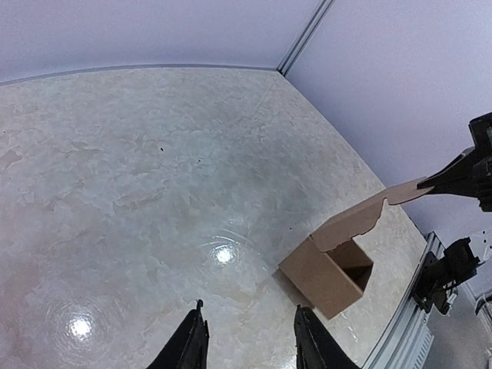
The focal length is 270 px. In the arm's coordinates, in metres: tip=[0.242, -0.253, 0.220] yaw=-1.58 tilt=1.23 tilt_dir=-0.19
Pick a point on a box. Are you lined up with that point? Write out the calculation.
Box: pixel (328, 267)
Where the gripper would land, going straight down: (161, 357)
Offset right in the picture ≈ 0.170 m
Offset up in the picture ≈ 0.106 m
Picture right, in the arm's axes = (cos(yaw), sin(yaw)) = (cos(-1.58), sin(-1.58)) = (-0.009, -1.000)
Picture up, in the arm's axes = (-sin(yaw), cos(yaw)) = (1.000, -0.009)
Move = offset right × picture right + offset up × picture up = 0.170 × (-0.009, -1.000) + 0.106 × (1.000, -0.009) = (0.104, -0.171) m
New position = tip + move = (0.242, -0.253) + (0.104, -0.171) = (0.346, -0.424) m
Distance to move = √(0.104² + (-0.171)²) = 0.200 m
Lined up (within 0.02 m)? 0.200 ≥ 0.02, so no
